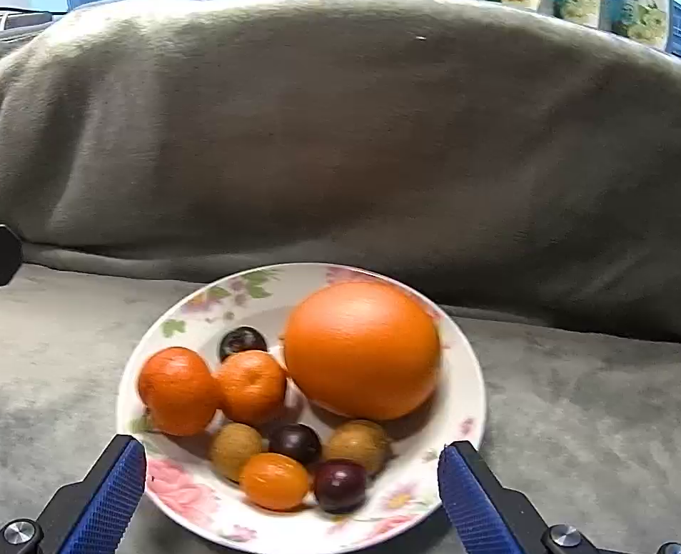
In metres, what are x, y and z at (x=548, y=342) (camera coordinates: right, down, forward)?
(0.137, 0.039, 0.263)

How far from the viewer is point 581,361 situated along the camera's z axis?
249 millimetres

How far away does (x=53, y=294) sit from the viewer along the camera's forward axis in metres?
0.299

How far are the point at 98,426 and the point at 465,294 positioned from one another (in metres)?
0.243

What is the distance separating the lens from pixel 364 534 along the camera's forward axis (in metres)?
0.143

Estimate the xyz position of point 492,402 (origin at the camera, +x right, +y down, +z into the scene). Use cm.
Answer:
(8.6, 6.7, 22.7)

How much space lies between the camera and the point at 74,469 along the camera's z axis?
18.2cm

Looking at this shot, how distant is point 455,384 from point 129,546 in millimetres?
174

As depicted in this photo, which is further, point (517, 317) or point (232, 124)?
point (517, 317)

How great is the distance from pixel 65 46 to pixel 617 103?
0.345 m

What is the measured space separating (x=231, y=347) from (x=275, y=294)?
51 mm

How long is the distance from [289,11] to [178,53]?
0.222 ft

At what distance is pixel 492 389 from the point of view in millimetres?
235

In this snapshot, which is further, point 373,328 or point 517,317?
point 517,317

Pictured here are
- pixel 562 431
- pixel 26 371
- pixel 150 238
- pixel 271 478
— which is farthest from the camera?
pixel 150 238

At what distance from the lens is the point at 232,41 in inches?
8.51

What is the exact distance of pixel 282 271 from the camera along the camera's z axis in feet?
0.890

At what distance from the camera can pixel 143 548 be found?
0.153m

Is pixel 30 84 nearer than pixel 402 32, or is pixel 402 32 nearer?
pixel 402 32

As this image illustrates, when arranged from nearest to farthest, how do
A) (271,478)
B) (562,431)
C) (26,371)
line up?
1. (271,478)
2. (562,431)
3. (26,371)

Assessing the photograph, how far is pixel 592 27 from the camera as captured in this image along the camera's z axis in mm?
301

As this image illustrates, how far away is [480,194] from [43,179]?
31.7cm

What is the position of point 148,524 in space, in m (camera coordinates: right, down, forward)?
(-0.086, 0.112, 0.164)
